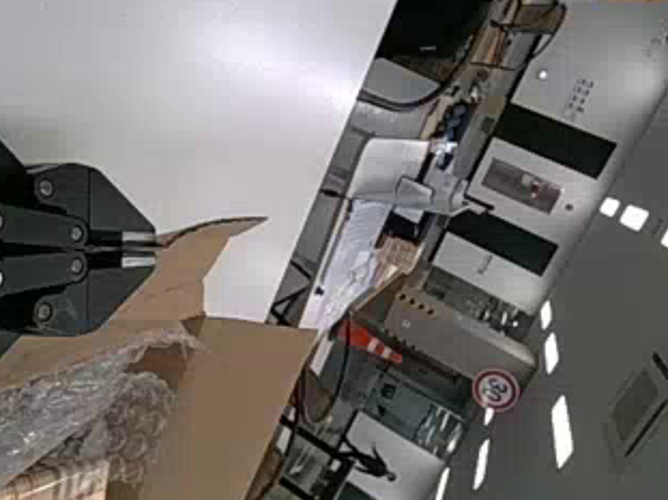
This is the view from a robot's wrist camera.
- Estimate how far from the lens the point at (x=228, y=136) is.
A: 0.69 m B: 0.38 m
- B
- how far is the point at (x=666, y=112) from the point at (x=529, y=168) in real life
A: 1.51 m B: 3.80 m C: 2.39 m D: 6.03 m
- C
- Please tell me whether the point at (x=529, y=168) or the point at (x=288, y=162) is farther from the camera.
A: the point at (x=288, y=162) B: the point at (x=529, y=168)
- B
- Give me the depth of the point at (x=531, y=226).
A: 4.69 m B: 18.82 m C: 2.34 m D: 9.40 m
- D
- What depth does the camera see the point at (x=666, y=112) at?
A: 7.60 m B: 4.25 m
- A
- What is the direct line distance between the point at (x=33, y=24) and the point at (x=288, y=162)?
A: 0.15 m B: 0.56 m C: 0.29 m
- C
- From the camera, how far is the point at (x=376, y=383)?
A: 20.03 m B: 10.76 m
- B
